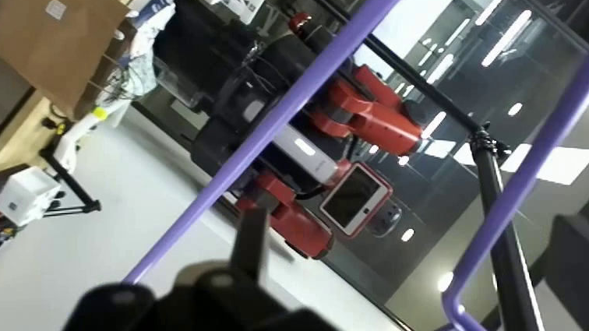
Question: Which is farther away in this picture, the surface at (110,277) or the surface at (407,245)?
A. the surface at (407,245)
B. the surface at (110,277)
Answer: A.

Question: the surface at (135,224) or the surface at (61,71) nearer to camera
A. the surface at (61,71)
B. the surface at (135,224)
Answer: A.

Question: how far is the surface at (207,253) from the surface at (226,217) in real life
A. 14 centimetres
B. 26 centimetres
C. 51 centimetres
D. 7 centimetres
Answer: B.

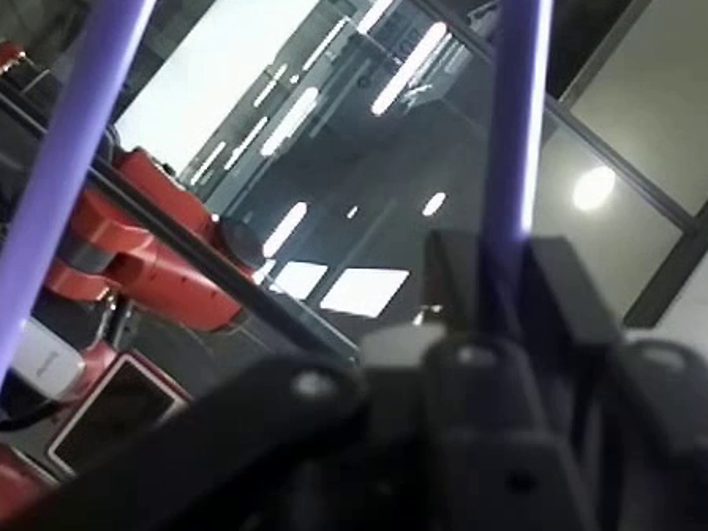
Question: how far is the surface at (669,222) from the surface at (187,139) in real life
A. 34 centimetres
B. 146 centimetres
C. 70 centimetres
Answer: B.

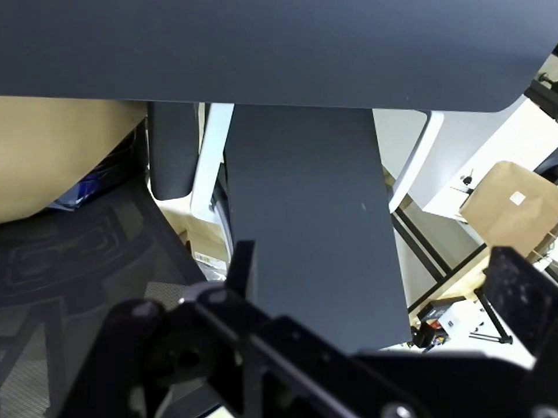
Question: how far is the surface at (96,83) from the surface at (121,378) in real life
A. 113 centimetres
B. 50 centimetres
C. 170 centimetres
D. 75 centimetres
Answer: B.

